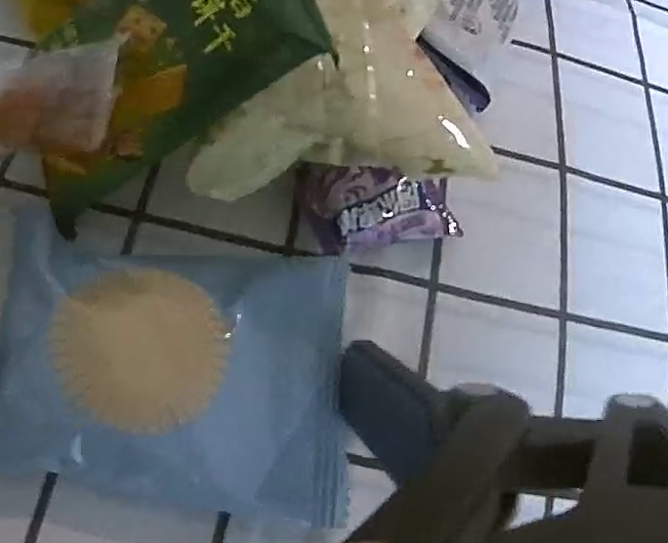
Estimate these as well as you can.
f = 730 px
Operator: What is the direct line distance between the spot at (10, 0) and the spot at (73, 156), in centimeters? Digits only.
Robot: 8.8
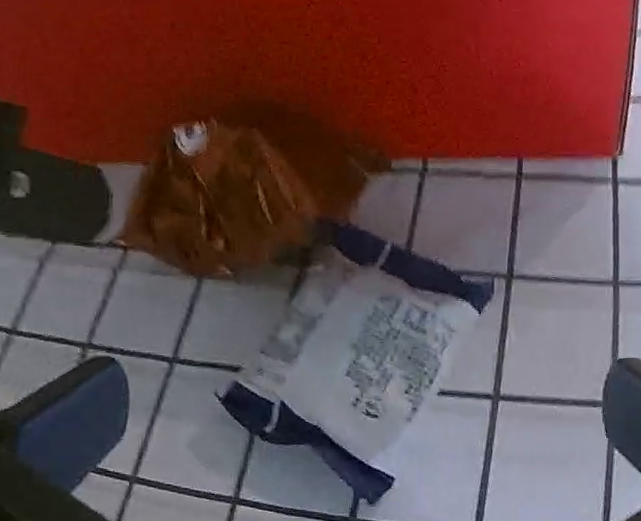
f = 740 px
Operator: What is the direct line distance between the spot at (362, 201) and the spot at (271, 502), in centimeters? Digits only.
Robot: 12.5
